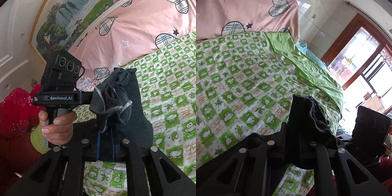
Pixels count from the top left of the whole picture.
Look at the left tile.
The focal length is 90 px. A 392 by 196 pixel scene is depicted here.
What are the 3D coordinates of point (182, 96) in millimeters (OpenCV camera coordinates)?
(228, -4, 175)

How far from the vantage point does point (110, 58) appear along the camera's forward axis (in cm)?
62.9

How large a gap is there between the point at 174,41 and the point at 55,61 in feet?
1.985

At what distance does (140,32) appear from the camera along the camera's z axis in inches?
16.40

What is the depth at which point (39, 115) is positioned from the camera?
0.554 feet

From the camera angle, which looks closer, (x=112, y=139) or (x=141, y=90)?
(x=112, y=139)

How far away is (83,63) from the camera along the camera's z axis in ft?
2.535

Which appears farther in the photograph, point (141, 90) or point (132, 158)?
point (141, 90)

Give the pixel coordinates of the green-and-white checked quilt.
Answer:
[188, 98]

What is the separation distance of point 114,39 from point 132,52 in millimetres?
147

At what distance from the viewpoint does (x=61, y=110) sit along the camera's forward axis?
0.175 metres

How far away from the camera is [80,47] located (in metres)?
0.761

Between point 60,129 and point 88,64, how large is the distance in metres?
0.685

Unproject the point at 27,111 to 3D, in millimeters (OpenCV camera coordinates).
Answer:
(-495, 87, 499)

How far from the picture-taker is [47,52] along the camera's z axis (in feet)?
4.118

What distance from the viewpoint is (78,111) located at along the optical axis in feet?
2.206

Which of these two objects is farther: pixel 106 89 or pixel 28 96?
pixel 28 96

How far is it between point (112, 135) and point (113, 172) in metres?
0.162
